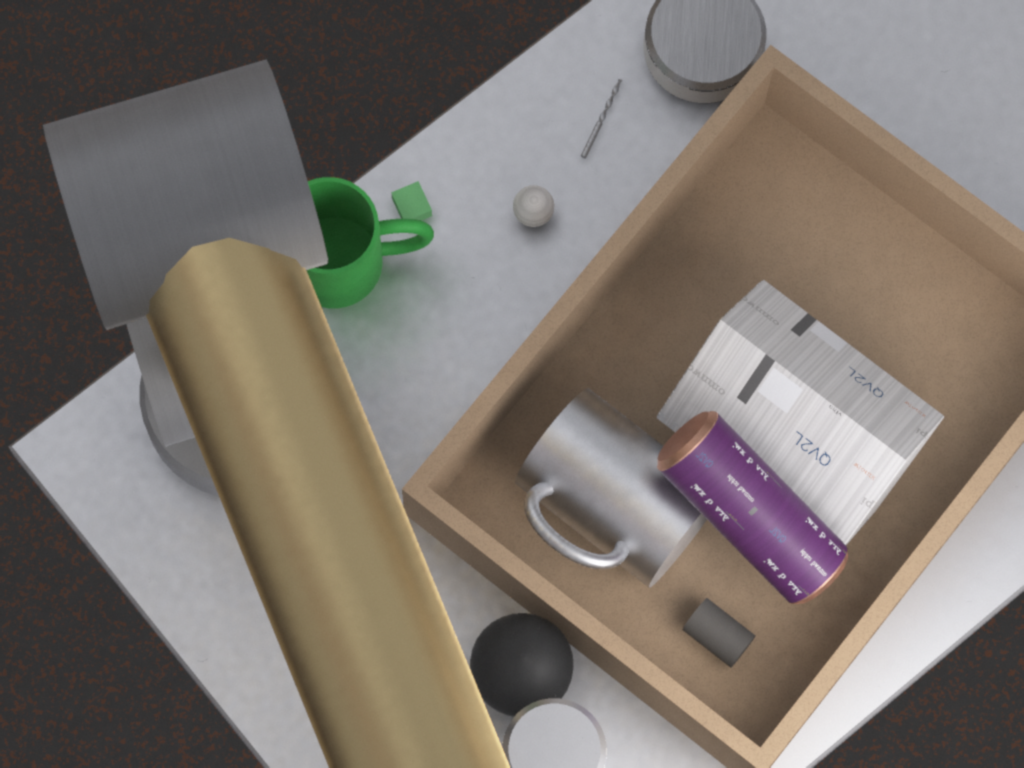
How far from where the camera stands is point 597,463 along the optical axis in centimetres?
204.6

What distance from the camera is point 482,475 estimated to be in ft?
6.97

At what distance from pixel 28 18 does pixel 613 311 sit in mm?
1030

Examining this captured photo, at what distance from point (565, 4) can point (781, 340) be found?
1.01 meters

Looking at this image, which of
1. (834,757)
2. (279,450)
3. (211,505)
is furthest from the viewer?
(834,757)

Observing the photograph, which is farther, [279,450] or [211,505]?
[211,505]

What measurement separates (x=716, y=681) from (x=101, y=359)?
98.6 cm

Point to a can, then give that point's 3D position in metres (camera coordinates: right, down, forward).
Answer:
[703,46], at (0.134, -0.235, 2.173)

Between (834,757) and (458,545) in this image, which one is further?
(834,757)

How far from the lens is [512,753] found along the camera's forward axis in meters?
1.96

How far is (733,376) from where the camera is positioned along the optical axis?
204.7 centimetres

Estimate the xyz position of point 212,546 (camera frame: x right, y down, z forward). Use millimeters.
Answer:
(-203, 110, 2114)

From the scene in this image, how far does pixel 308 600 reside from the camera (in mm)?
1472

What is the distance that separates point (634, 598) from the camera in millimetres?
2104

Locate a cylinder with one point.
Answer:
(718, 632)

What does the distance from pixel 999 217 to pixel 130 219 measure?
0.81 m

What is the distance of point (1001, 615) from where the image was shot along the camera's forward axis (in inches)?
112.01

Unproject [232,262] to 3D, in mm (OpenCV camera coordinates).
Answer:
(-133, -58, 1485)

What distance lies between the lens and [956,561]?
211.6 centimetres
